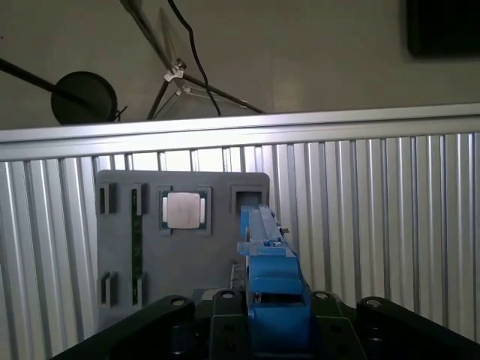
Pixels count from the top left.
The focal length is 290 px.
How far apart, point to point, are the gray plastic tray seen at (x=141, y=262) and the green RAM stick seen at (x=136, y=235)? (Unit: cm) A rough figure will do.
4 centimeters
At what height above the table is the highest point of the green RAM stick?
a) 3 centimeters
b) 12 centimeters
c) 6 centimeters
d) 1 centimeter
a
